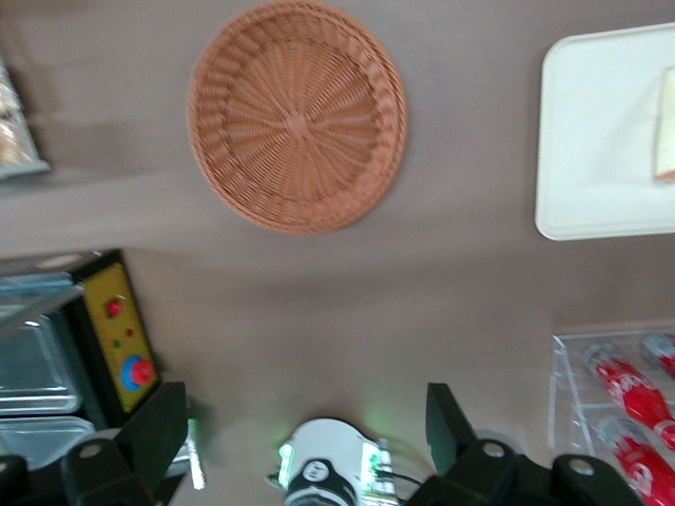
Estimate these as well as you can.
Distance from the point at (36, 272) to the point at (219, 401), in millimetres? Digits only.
375
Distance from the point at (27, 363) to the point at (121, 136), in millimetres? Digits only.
385
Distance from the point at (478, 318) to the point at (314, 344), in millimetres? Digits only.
276
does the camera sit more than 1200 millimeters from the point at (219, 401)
Nope.
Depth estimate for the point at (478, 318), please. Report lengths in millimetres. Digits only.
657
